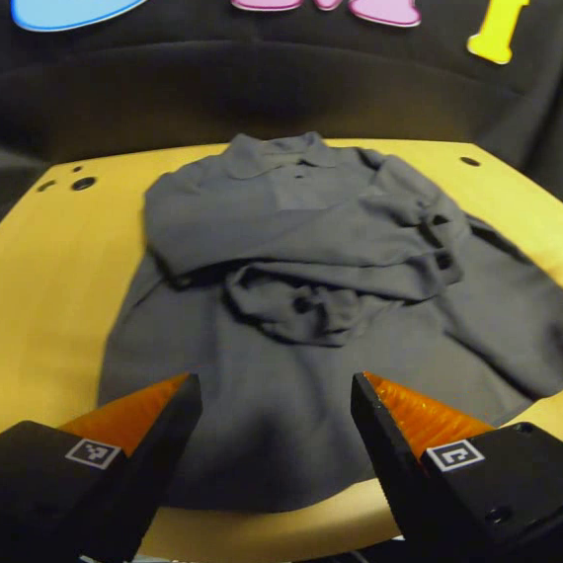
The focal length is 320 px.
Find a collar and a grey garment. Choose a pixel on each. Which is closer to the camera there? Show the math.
Collar: pixel (251, 157), depth ≈ 51.6 cm
Grey garment: pixel (321, 276), depth ≈ 26.6 cm
Compare the depths: 26.6 < 51.6
Closer to the camera: grey garment
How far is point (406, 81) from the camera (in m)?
0.542
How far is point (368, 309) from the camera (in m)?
0.260
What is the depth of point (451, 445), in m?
0.060
